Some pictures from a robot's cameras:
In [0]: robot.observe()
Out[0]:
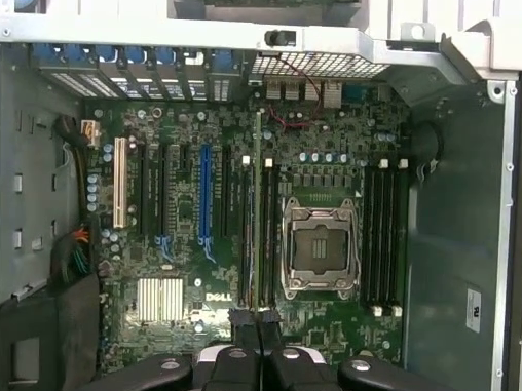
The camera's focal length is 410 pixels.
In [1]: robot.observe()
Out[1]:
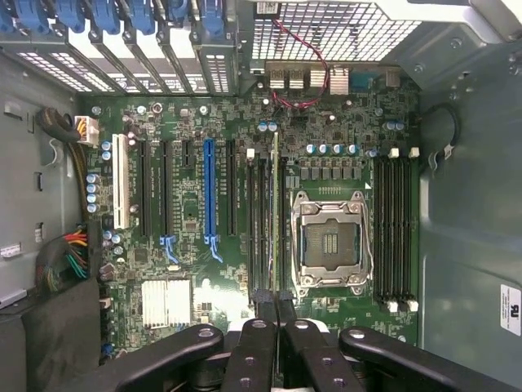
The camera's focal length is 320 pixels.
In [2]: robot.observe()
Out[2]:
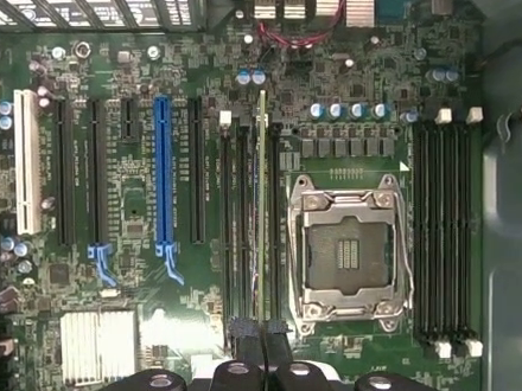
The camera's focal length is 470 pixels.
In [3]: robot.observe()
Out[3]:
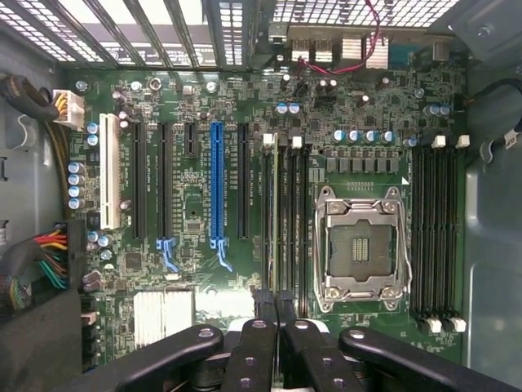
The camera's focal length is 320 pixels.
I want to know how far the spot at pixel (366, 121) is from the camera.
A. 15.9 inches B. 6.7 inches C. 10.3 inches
C
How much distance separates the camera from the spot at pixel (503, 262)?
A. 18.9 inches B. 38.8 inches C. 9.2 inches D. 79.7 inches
C
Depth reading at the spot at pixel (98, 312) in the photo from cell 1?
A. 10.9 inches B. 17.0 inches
A
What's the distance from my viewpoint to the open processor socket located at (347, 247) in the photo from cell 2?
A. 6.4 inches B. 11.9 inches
B
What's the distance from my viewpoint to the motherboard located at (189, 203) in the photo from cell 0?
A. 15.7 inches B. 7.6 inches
A
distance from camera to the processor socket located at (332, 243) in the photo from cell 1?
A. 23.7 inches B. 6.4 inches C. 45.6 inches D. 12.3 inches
D
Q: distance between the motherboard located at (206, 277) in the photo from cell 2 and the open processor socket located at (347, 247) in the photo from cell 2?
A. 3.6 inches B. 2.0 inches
A
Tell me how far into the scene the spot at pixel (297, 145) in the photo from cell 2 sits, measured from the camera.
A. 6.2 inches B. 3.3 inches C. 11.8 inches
C
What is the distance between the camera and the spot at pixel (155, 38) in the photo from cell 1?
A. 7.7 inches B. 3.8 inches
A
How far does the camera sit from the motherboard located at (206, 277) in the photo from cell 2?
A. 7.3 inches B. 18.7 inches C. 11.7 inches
C
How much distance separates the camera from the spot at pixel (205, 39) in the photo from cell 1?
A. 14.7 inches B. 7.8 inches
B
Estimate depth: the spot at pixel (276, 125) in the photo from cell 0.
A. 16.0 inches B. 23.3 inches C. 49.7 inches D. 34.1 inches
A
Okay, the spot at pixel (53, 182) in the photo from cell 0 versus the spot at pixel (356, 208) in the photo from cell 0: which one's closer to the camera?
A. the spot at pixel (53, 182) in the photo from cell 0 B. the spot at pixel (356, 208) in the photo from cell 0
A
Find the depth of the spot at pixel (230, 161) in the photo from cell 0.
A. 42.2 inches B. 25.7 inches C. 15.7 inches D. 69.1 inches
C
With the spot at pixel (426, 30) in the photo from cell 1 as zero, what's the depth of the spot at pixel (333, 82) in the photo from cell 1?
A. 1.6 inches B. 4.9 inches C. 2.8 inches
C
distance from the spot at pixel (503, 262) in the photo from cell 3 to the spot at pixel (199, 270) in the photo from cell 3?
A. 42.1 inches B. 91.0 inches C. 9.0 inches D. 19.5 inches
C
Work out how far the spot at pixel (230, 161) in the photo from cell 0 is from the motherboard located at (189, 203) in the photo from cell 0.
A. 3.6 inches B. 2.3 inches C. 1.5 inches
B
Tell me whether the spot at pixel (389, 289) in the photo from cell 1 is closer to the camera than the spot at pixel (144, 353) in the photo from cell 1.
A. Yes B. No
B
